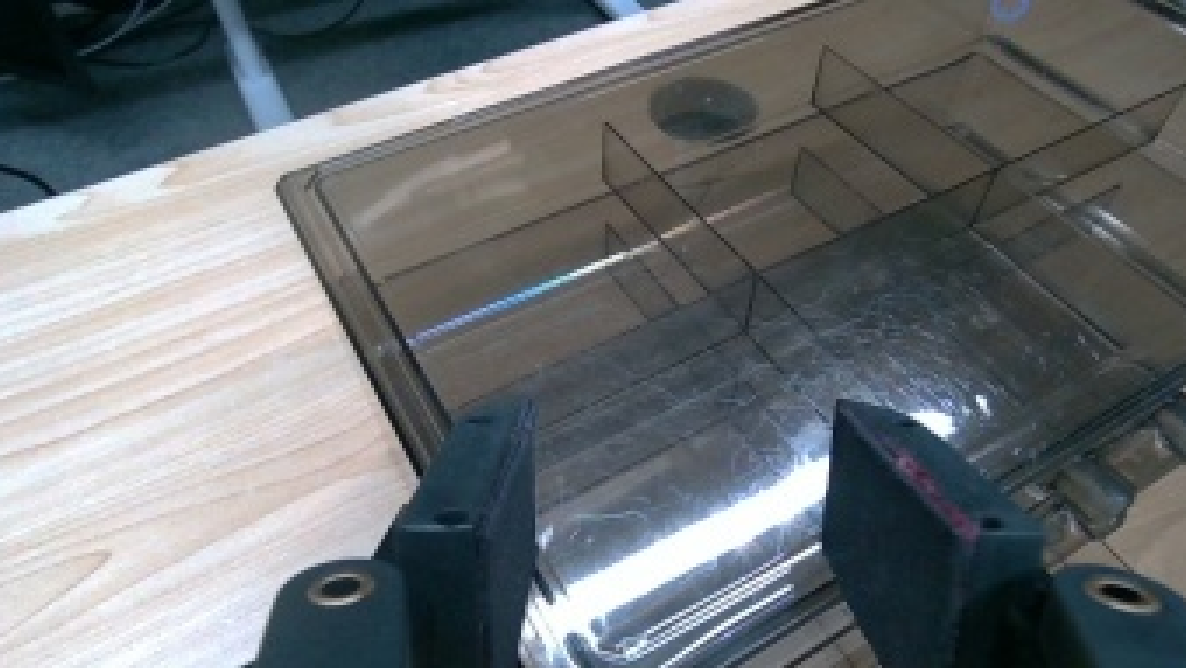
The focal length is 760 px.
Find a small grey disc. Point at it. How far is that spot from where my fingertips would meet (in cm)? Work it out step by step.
Where the fingertips would meet: pixel (674, 470), depth ≈ 11.4 cm
Small grey disc: pixel (704, 110), depth ≈ 20.6 cm
Forward = object depth − fingertip depth = 20.6 − 11.4 = 9.2 cm
Right of the fingertips ≈ 1.6 cm
Down from the fingertips ≈ -9.2 cm
Distance = √(forward² + right² + down²) = √(9.2² + 1.6² + (-9.2)²) = 13.1 cm
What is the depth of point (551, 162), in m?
0.190
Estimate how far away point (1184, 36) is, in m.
0.202
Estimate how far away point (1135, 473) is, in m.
0.135
